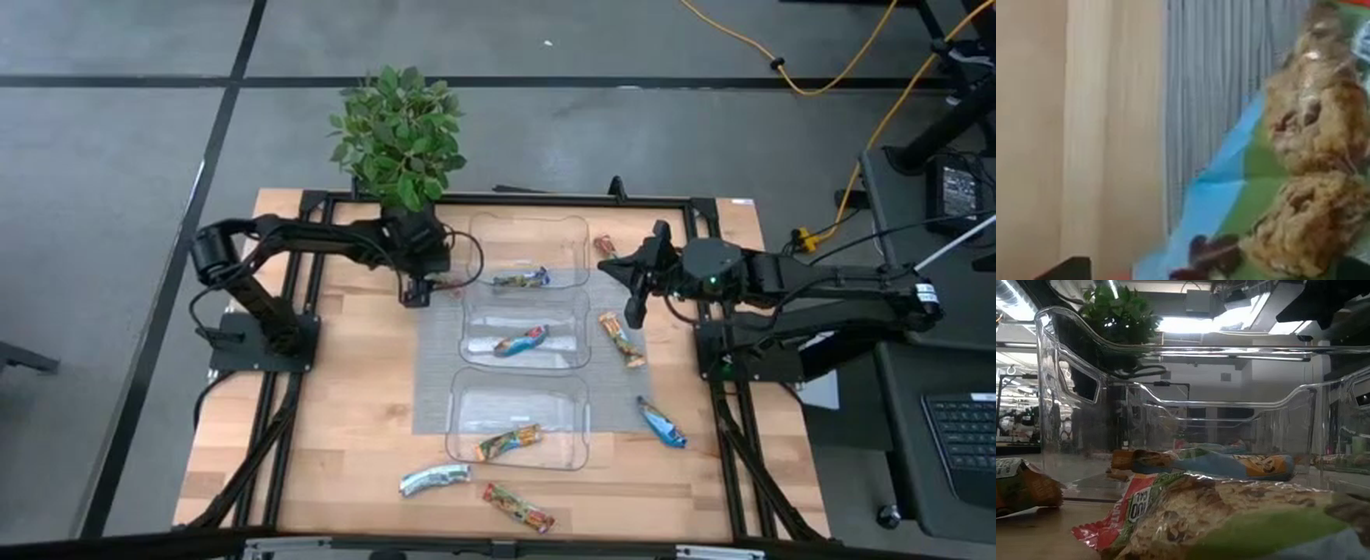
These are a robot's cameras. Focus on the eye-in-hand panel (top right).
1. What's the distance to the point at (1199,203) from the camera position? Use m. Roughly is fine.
Looks like 0.11m.
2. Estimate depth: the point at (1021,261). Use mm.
I'd say 128mm.
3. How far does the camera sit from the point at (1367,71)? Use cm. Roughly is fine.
Its depth is about 10cm.
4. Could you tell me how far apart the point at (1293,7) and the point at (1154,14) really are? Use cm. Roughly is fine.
Straight line: 3cm.
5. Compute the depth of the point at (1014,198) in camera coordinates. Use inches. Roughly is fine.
It's 5in away.
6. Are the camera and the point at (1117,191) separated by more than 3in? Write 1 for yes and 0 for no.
1
